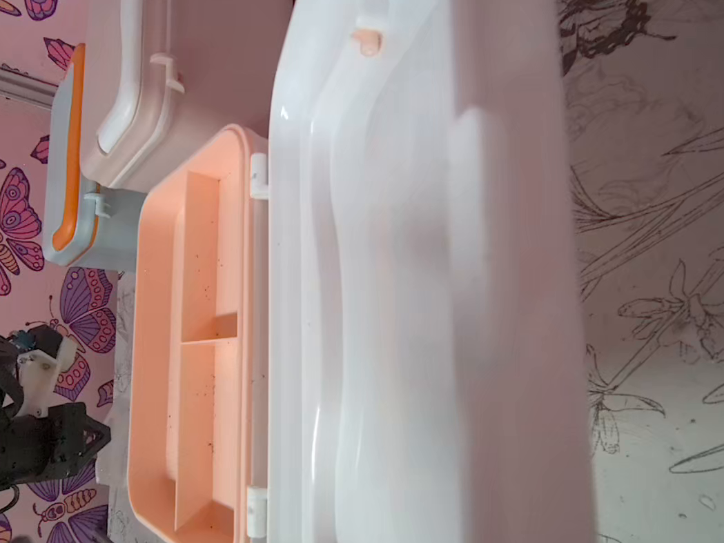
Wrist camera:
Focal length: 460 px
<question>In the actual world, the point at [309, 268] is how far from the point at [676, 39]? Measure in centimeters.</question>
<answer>18</answer>
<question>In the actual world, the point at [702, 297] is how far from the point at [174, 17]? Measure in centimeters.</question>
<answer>35</answer>
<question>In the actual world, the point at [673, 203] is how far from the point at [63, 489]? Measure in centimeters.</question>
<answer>89</answer>
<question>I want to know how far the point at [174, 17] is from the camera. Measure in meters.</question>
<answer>0.34</answer>
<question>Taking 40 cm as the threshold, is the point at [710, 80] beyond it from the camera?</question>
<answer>Nope.</answer>
